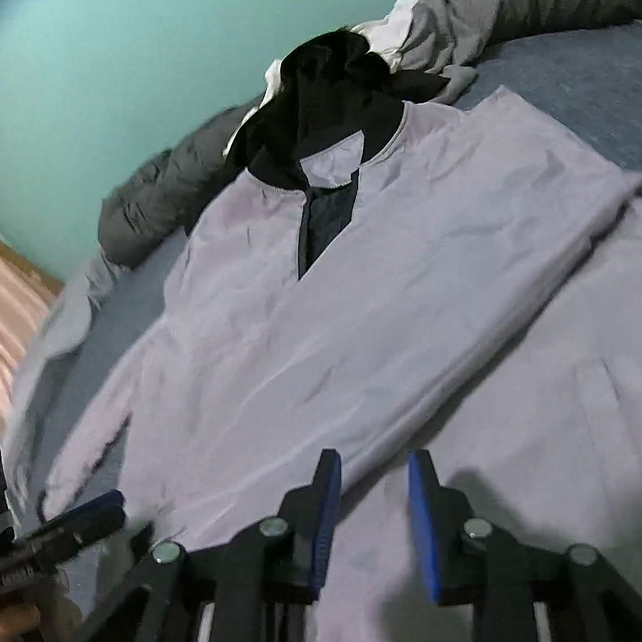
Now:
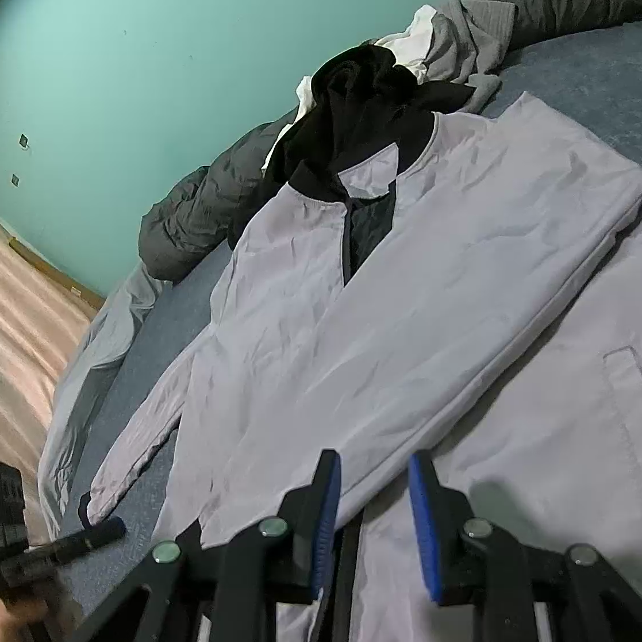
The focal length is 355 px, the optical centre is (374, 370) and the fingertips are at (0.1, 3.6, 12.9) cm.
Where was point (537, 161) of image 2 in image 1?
[511, 157]
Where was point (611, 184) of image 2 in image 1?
[589, 185]
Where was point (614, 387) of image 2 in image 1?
[584, 403]
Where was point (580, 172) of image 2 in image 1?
[556, 171]
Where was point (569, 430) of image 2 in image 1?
[536, 449]
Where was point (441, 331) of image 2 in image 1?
[400, 334]
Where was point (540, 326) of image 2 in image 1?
[507, 334]
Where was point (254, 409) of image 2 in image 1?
[205, 407]
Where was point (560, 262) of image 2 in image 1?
[532, 266]
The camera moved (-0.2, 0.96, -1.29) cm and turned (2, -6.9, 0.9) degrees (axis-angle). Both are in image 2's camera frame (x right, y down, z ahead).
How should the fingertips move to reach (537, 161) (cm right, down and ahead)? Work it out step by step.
In image 1: (511, 157)
Lens distortion: too large to triangulate
Estimated depth ≈ 22.3 cm
Right of the camera ≈ 12.8 cm
Down from the camera ≈ -16.5 cm
From the fingertips = (right, down, depth) − fingertips = (12.8, -16.5, 22.3) − (0.1, 3.6, 12.9) = (12.7, -20.1, 9.4) cm
Between the fingers? no
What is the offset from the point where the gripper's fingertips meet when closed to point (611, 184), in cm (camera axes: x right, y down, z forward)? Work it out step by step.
In image 1: (589, 185)
Lens distortion: too large to triangulate
Estimated depth ≈ 16.9 cm
Right of the camera ≈ 15.4 cm
Down from the camera ≈ -12.2 cm
From the fingertips = (right, down, depth) − fingertips = (15.4, -12.2, 16.9) − (0.1, 3.6, 12.9) = (15.3, -15.8, 4.0) cm
Between the fingers? no
